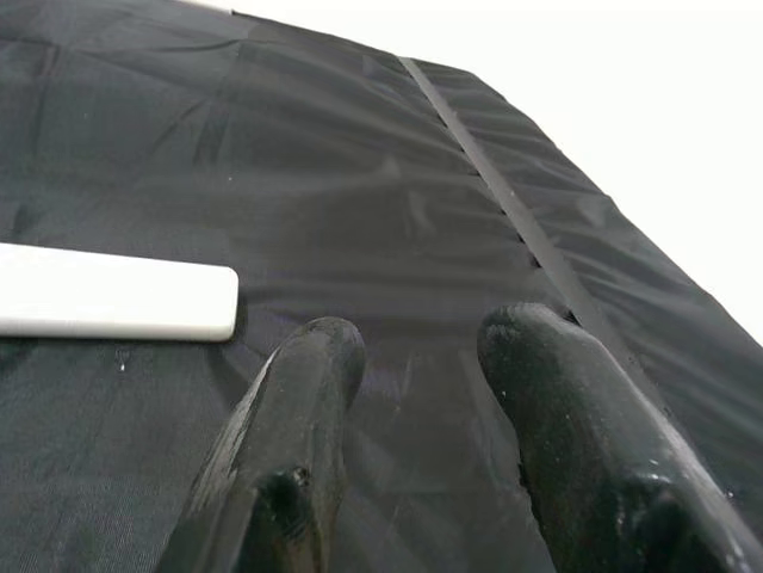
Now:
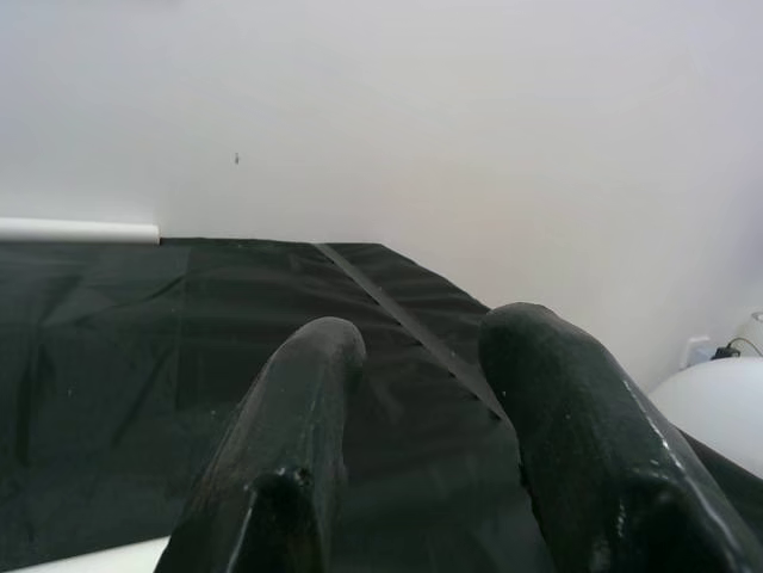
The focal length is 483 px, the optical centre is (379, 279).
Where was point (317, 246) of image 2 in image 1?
[400, 58]
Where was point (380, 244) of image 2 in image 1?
[472, 73]
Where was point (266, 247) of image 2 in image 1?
[341, 40]
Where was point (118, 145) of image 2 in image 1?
out of view
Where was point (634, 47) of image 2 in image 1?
out of view
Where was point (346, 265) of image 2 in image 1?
[424, 83]
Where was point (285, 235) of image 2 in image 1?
[366, 32]
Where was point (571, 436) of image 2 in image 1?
on the gripper
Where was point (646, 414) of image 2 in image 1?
on the gripper
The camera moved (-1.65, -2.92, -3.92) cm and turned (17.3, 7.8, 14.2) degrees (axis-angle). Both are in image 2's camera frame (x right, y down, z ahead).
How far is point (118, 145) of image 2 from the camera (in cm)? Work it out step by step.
Match in image 1: out of view, so can't triangulate
Depth by eye ≈ 51.5 cm
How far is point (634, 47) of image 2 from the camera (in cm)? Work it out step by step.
Match in image 1: out of view, so can't triangulate
Depth by eye ≈ 76.9 cm
